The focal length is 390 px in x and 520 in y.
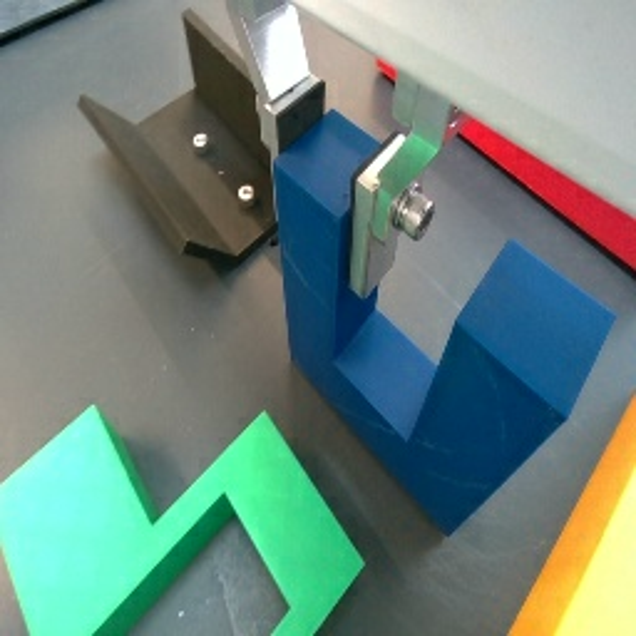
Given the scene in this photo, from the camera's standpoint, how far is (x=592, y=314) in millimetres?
107

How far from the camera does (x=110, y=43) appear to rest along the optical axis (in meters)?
0.325

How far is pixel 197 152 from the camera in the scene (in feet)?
0.860

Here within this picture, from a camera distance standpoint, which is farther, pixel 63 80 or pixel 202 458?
pixel 63 80

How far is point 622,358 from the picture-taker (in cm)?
21.5

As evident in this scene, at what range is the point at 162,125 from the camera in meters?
0.274

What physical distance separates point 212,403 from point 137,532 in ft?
0.203

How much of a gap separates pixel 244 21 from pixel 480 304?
0.096m

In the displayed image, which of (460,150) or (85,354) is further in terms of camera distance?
(460,150)

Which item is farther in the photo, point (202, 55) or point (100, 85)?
point (100, 85)

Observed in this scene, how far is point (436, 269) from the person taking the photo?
0.778ft

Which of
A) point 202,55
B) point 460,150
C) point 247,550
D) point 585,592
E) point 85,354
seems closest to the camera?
point 585,592

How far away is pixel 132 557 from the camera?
14.3 cm

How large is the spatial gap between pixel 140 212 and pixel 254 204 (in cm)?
7.5

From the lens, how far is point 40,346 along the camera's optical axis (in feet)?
0.689

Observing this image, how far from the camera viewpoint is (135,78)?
307 millimetres

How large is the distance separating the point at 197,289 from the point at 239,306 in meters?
0.027

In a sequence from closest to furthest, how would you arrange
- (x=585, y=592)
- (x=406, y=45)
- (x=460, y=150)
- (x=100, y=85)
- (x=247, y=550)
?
(x=406, y=45) < (x=585, y=592) < (x=247, y=550) < (x=460, y=150) < (x=100, y=85)

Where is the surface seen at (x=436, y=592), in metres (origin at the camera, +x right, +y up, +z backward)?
(0.054, -0.090, -0.167)

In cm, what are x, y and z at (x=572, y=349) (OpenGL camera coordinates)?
(7.0, -0.6, -10.2)

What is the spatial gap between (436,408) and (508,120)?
8.7 centimetres

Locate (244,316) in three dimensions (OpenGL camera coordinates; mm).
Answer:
(-38, 0, -220)

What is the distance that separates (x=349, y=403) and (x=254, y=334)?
0.204 ft
